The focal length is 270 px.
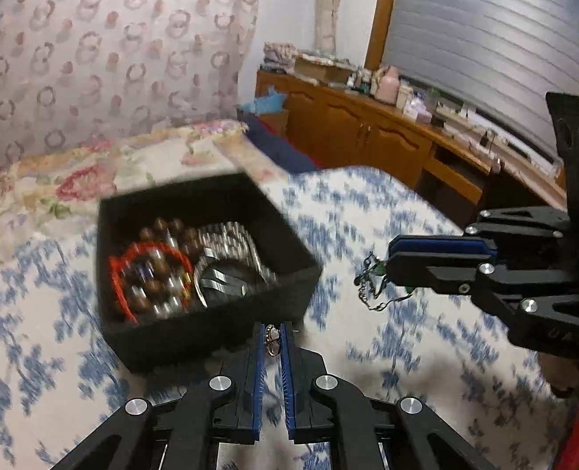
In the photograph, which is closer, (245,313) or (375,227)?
(245,313)

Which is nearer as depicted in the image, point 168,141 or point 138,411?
point 138,411

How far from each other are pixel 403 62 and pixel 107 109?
201.5cm

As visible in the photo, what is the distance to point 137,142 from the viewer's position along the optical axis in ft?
3.406

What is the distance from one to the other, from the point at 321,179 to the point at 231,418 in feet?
1.107

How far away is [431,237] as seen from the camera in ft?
0.427

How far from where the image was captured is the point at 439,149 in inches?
44.55

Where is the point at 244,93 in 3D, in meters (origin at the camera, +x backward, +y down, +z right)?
(-2.016, -1.177, -0.350)

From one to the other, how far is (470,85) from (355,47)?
0.892 m

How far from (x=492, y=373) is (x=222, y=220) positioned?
0.968 ft

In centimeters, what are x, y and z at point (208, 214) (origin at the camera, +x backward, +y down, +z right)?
(-23.7, -1.9, -7.2)

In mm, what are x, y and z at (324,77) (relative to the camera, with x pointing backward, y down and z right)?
(-1498, -998, 228)

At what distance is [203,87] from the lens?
174.1 centimetres

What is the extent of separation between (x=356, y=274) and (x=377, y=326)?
54mm

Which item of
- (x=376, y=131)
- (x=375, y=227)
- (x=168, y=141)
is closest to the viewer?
(x=375, y=227)

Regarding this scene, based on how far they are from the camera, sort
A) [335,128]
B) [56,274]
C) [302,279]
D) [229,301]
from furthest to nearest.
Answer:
[335,128] → [56,274] → [302,279] → [229,301]

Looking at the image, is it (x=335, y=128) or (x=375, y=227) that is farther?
(x=335, y=128)

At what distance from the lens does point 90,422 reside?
3.93 inches

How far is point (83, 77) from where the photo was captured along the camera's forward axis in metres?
1.151

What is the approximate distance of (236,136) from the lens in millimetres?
1181

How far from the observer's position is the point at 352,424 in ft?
0.188

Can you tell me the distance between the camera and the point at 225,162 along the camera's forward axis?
3.224ft

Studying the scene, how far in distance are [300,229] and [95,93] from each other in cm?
188.3
